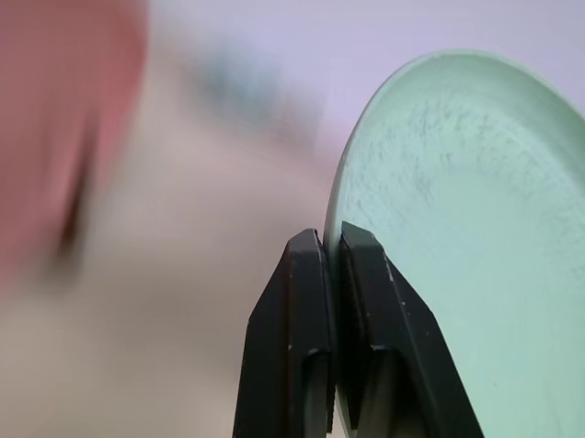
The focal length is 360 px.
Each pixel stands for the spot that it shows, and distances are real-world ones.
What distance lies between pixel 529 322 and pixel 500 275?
2.2 centimetres

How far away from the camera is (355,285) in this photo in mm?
70

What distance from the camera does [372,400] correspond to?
6.4 centimetres

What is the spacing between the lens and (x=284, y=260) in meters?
0.076

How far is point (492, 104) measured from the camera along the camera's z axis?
162mm

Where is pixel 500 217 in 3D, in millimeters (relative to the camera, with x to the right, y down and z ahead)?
(91, -1, 158)

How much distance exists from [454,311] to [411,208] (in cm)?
4.0

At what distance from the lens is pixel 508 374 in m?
0.131

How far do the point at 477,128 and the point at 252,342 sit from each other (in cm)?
14.4

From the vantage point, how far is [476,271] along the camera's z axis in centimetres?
14.1

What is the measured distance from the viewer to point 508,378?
130mm

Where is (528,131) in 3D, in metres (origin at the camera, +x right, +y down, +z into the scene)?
(0.111, -0.041, 0.171)

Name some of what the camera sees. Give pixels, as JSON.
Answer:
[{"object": "pink plate", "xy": [63, 117]}]

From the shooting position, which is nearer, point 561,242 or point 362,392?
point 362,392

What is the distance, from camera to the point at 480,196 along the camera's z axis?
0.154 metres

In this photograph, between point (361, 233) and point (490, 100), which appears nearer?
point (361, 233)

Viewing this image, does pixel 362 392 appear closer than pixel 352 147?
Yes
